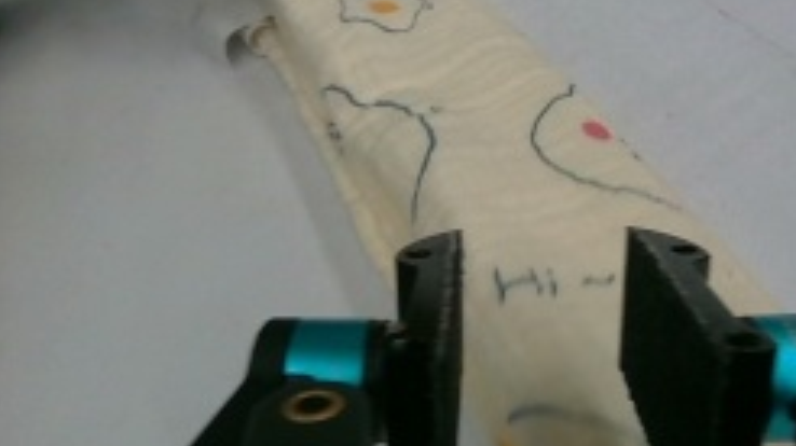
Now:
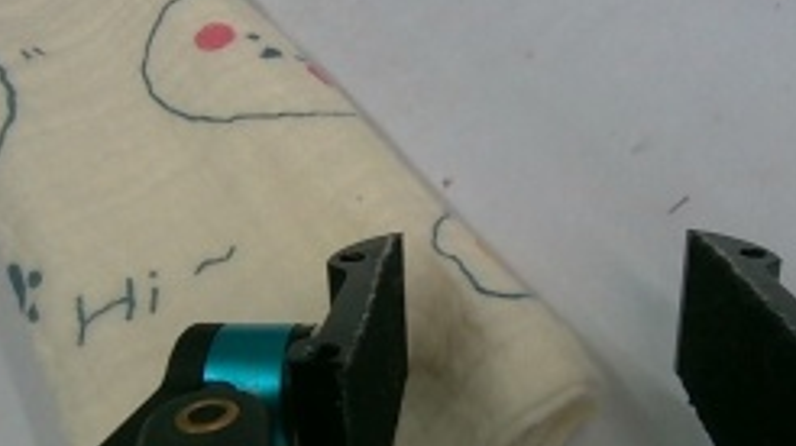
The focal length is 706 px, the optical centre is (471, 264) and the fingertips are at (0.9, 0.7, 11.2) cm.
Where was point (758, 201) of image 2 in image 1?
out of view
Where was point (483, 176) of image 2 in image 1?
[784, 284]
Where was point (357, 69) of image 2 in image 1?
[669, 178]
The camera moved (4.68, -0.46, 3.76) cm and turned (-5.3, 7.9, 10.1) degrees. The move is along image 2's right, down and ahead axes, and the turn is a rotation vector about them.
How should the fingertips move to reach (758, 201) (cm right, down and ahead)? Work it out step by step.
Same point in image 1: out of view, so can't triangulate
Depth by eye ≈ 12.3 cm
Right of the camera = (x - centre x) * depth / focal length = (758 - 471) * 12.3 / 706 = 5.0 cm
Down from the camera = (y - centre y) * depth / focal length = (201 - 264) * 12.3 / 706 = -1.1 cm
From the fingertips = (right, down, depth) - fingertips = (5.0, -1.1, 12.3) - (0.9, 0.7, 11.2) = (4.1, -1.8, 1.1) cm
Would the fingertips close on that exact spot? no
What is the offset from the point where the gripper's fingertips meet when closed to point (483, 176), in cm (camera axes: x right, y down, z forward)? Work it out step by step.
Same point in image 1: (784, 284)
Lens distortion: small
With the camera's turn undone = (784, 284) rotated by (5.3, -7.9, -10.1) degrees = (668, 175)
Shift in x = 668 - 483 = 185 px
Pixels from centre = 668 - 471 = 197 px
Depth = (focal length * move right - pixels from centre * move ahead) / shift = (706 * 4.68 - 197 * 3.76) / 185 = (3304.08 - 740.72) / 185 = 2563.36 / 185 = 13.9 cm
Right of the camera = (x - centre x) * depth / focal length = (483 - 471) * 13.9 / 706 = 0.2 cm
Down from the camera = (y - centre y) * depth / focal length = (176 - 264) * 13.9 / 706 = -1.7 cm
From the fingertips = (right, down, depth) - fingertips = (0.2, -1.7, 13.9) - (0.9, 0.7, 11.2) = (-0.7, -2.4, 2.7) cm
Would the fingertips close on that exact spot? no
